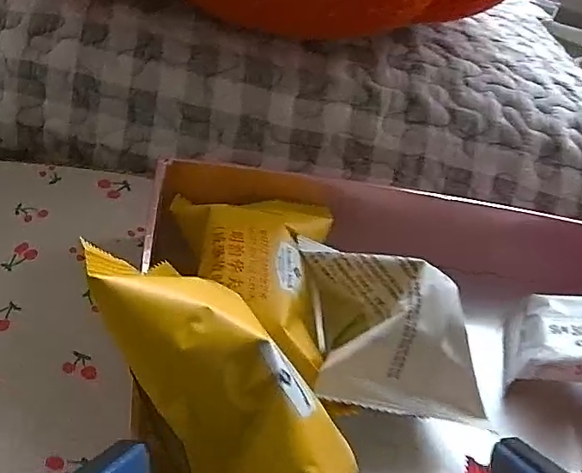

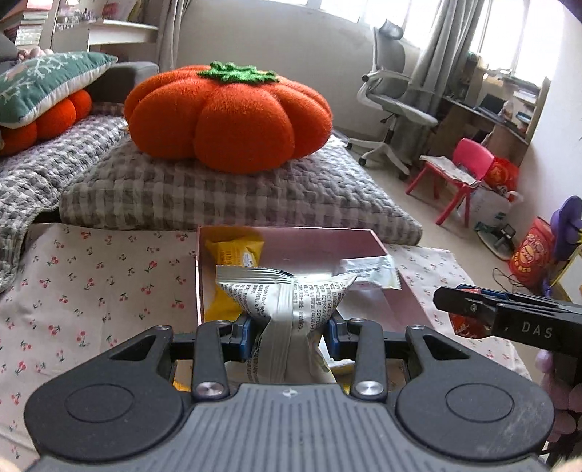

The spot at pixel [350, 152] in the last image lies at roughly 193 cm from the camera.
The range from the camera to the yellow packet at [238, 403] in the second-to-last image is 17 cm.
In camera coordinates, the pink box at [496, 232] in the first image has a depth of 33 cm.
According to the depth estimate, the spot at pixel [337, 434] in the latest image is 5 cm from the camera.
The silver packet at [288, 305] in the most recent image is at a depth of 12 cm.
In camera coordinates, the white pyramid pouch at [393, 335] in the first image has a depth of 23 cm.
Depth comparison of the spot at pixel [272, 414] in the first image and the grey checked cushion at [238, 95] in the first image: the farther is the grey checked cushion at [238, 95] in the first image.
